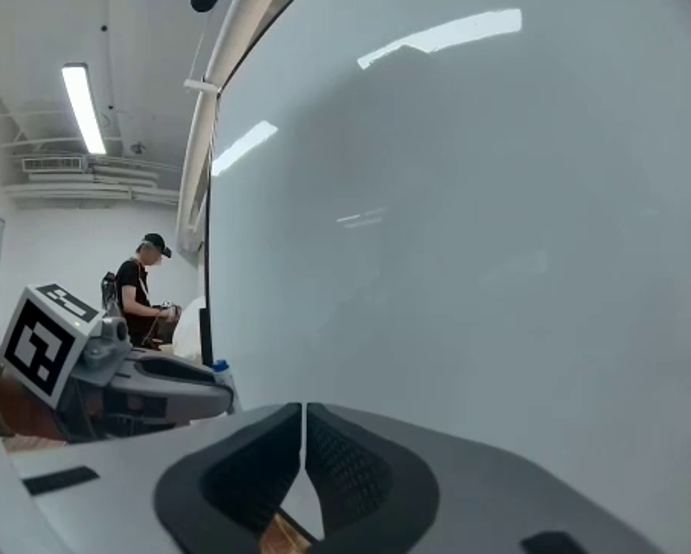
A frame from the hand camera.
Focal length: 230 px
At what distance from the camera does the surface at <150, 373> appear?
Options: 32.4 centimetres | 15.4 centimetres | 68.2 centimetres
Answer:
15.4 centimetres
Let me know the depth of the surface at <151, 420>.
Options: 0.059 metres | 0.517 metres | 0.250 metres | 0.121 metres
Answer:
0.121 metres
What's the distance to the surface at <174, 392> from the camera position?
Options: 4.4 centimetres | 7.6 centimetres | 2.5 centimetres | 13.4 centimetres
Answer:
13.4 centimetres
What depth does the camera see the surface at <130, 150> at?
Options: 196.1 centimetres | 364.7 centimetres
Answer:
196.1 centimetres
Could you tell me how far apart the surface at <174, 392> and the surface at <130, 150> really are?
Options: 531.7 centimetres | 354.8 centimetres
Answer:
354.8 centimetres
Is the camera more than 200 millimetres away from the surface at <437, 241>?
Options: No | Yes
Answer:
No
